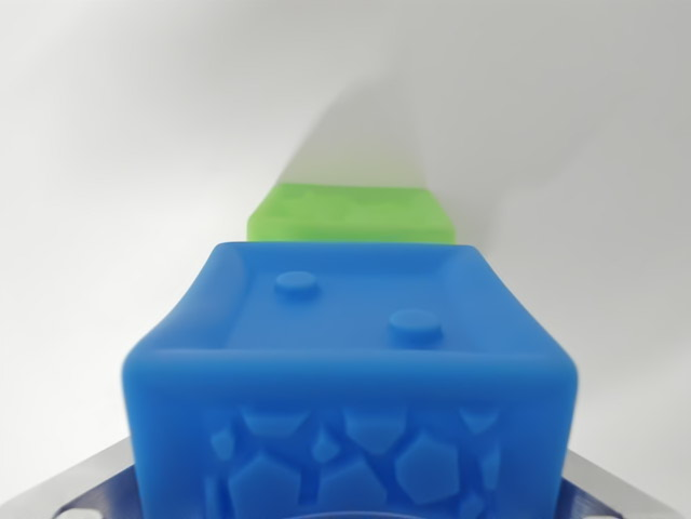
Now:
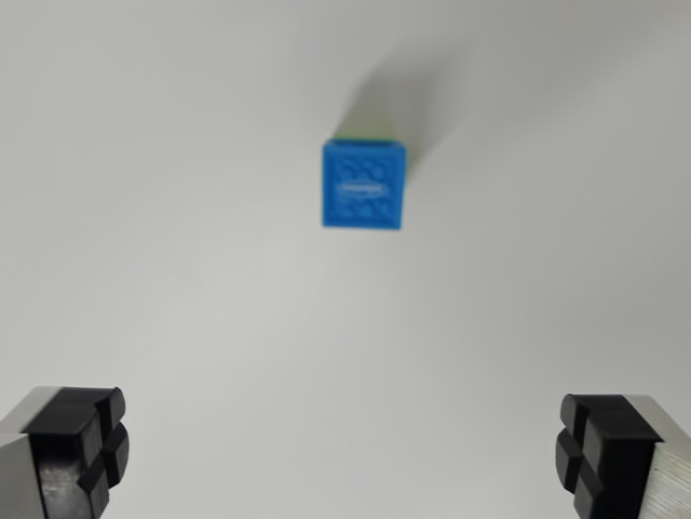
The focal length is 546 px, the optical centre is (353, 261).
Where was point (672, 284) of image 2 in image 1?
out of view
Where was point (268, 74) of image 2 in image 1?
[107, 34]
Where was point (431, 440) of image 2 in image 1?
out of view
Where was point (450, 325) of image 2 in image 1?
out of view
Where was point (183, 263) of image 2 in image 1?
out of view
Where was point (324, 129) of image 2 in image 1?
[256, 168]
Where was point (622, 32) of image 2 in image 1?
out of view
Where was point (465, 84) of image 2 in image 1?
[603, 57]
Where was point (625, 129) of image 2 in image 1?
out of view
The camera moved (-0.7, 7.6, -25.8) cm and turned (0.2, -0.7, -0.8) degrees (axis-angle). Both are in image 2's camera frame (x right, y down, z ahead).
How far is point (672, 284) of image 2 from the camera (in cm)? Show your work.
Same point in image 1: out of view, so can't triangulate
Depth by eye ≈ 48.0 cm
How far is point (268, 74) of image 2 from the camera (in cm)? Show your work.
Same point in image 1: (107, 34)
Lens distortion: small
With the camera's turn undone = (107, 34) rotated by (-0.2, 0.7, 0.8) degrees = (118, 34)
Disparity in x = 118 - 268 = -150 px
Pixels from centre = 118 - 353 = -235 px
Depth = (focal length * move right - pixels from centre * move ahead) / disparity = (546 * (-0.7) - (-235) * (-25.8)) / (-150) = (-382.2 - 6063) / (-150) = -6445.2 / (-150) = 43.0 cm
